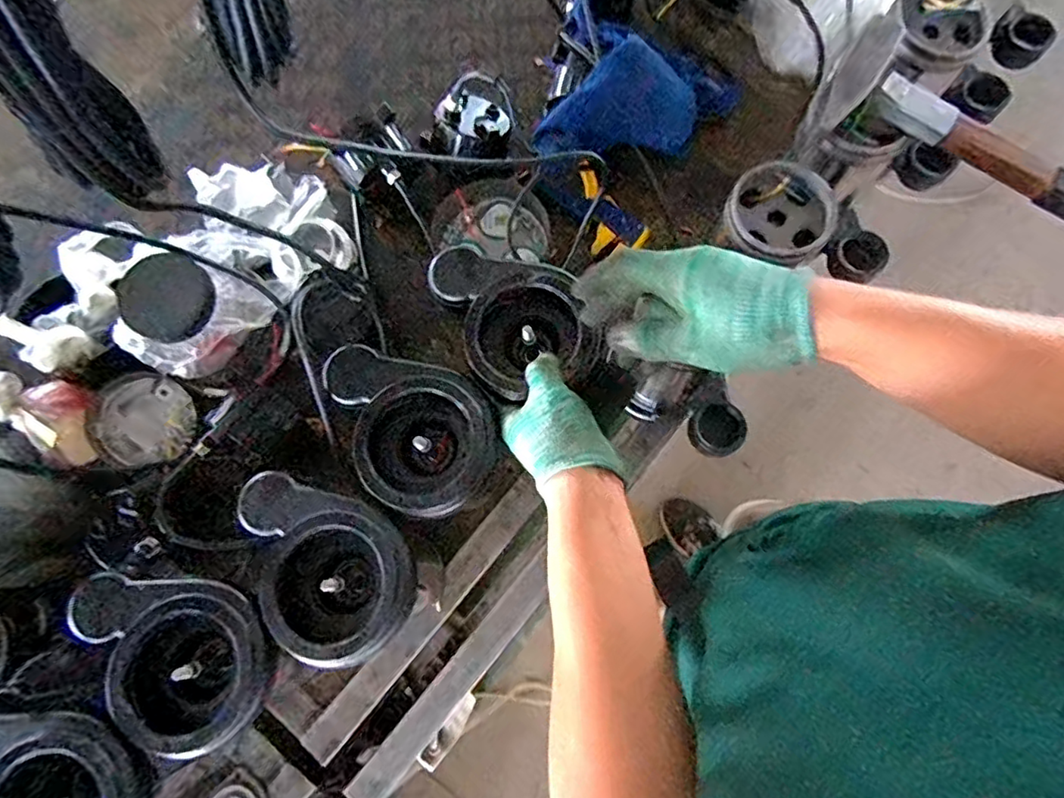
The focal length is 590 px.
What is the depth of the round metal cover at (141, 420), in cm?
66.5
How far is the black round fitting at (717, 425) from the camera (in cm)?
62.0
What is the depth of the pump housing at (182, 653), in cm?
47.1
